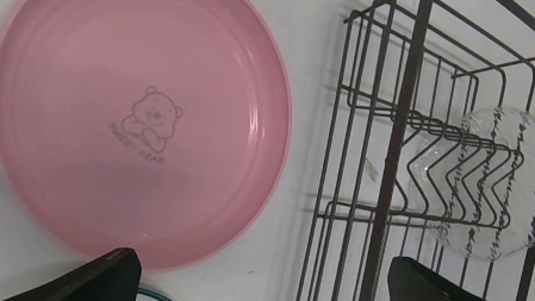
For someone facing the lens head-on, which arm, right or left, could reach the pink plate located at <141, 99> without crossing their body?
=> right
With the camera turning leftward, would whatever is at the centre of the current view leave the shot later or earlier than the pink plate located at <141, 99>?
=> earlier
